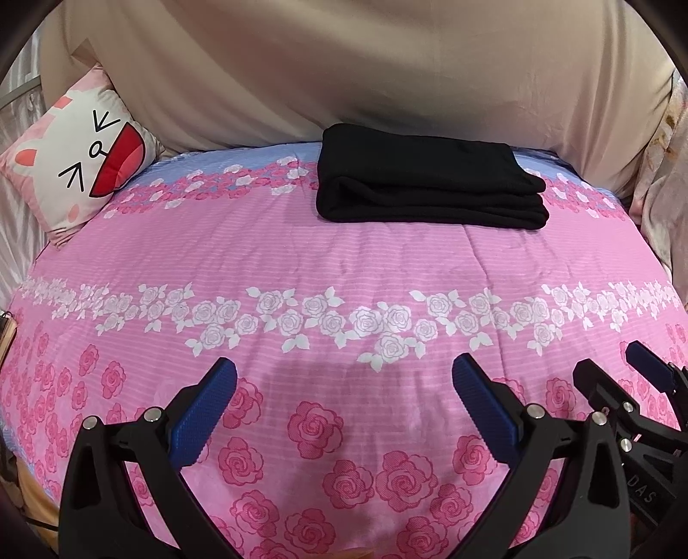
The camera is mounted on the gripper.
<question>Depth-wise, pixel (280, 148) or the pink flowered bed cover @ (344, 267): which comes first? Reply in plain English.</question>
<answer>Of pixel (280, 148) and the pink flowered bed cover @ (344, 267), the camera is closer to the pink flowered bed cover @ (344, 267).</answer>
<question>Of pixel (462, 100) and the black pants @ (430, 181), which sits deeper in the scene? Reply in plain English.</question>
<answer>Of pixel (462, 100) and the black pants @ (430, 181), the one with the larger depth is pixel (462, 100).</answer>
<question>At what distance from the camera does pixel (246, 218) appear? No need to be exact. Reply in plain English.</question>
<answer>Looking through the camera, pixel (246, 218) is about 313 mm away.</answer>
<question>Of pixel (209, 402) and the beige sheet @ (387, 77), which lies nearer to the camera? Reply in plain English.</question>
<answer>In the comparison between pixel (209, 402) and the beige sheet @ (387, 77), the closer to the camera is pixel (209, 402).</answer>
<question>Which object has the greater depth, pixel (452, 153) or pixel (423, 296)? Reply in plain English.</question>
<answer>Seen from the camera, of pixel (452, 153) and pixel (423, 296) the further one is pixel (452, 153).</answer>
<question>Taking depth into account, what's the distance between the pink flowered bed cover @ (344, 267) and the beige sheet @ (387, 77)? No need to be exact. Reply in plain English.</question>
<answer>Straight-line distance, the pink flowered bed cover @ (344, 267) to the beige sheet @ (387, 77): 314 mm.</answer>
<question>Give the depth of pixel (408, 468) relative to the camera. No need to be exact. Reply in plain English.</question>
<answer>The z-distance from the camera to pixel (408, 468) is 130 mm.</answer>
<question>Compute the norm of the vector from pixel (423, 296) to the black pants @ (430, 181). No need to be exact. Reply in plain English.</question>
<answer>The black pants @ (430, 181) lies at a distance from pixel (423, 296) of about 135 mm.</answer>
